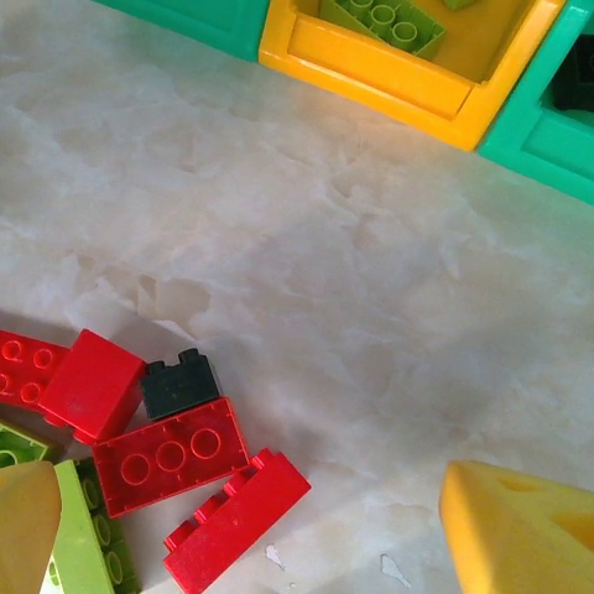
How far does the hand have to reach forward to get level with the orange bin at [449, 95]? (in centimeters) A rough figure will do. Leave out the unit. 18
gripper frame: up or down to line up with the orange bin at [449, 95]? up
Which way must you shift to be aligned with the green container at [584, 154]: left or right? right
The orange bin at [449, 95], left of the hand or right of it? right
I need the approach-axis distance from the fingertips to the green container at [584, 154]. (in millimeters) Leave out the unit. 155
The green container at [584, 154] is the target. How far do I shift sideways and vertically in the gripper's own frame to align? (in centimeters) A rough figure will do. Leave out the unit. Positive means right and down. 15, -4
